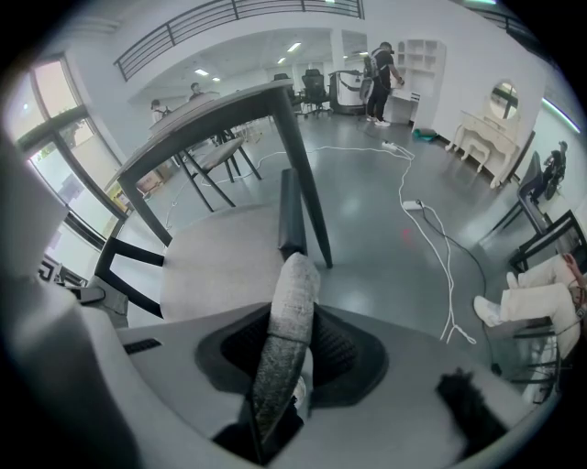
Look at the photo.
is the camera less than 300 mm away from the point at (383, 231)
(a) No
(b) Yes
a
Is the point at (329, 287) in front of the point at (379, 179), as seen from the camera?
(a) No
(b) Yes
b
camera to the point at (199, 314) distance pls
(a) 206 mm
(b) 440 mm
a
